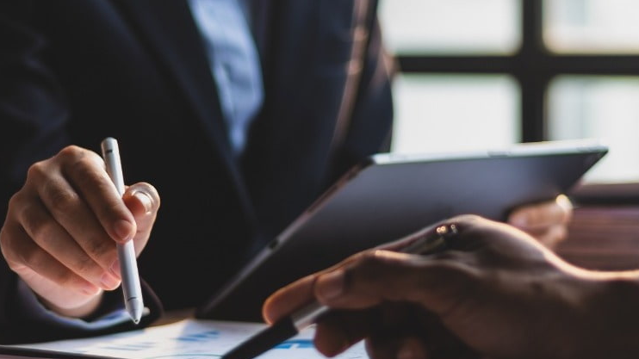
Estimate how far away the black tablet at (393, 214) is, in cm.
120.6
